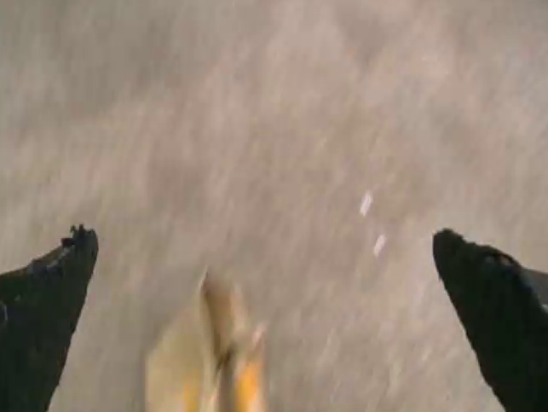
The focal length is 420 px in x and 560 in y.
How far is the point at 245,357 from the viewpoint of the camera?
218 mm

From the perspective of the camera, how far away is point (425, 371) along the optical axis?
1.047 ft

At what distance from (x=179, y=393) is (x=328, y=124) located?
0.223 meters

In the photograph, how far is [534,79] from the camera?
523 millimetres

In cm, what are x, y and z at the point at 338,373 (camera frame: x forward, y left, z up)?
(29.2, -4.5, -8.9)

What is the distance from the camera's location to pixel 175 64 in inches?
13.22

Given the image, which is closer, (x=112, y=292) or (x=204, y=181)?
(x=112, y=292)

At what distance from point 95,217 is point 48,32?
0.122m

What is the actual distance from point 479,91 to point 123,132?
0.377 meters

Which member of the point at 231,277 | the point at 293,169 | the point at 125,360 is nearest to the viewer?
the point at 125,360

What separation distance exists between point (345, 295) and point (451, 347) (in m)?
0.094

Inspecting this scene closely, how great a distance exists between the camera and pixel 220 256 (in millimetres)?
289

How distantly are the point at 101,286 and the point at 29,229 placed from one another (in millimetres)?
53

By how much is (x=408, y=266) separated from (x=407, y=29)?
0.216 metres

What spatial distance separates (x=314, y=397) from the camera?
0.279 meters

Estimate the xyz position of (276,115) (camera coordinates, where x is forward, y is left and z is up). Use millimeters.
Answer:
(356, -1, 56)

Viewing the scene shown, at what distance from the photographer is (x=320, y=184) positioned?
347 millimetres

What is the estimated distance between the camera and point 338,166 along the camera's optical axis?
0.361m

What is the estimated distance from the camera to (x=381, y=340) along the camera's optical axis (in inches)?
12.38

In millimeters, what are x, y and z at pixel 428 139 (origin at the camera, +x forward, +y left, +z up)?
(415, -146, 47)

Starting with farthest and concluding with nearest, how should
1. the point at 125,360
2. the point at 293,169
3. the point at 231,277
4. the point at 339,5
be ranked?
the point at 339,5 > the point at 293,169 > the point at 231,277 > the point at 125,360

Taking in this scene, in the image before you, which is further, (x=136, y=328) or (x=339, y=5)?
(x=339, y=5)
